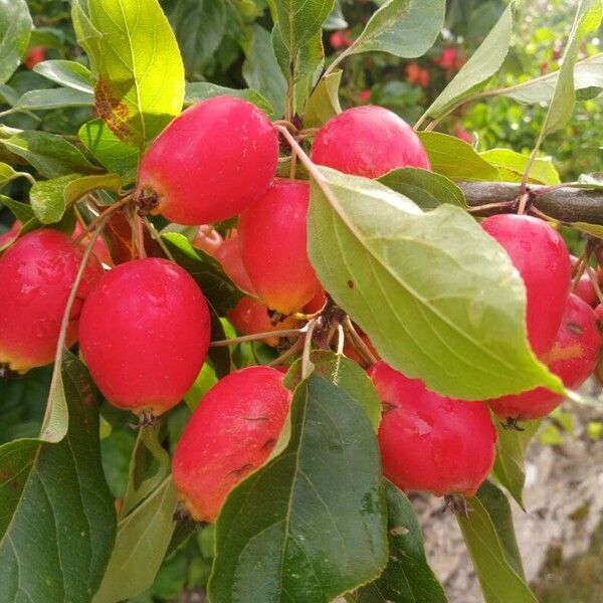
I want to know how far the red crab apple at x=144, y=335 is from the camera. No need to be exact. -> roughly 339 millimetres
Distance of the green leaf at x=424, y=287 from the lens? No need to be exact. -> roughly 292 millimetres
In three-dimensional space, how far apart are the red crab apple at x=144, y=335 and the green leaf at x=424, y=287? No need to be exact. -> roughly 85 millimetres
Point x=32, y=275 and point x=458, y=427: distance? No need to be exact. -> roughly 124 millimetres
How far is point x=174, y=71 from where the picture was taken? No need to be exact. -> roughly 357 millimetres
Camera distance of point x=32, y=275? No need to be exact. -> roughly 354 millimetres
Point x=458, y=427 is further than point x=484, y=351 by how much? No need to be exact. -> roughly 69 millimetres
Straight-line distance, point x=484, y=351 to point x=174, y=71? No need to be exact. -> roughly 131 millimetres
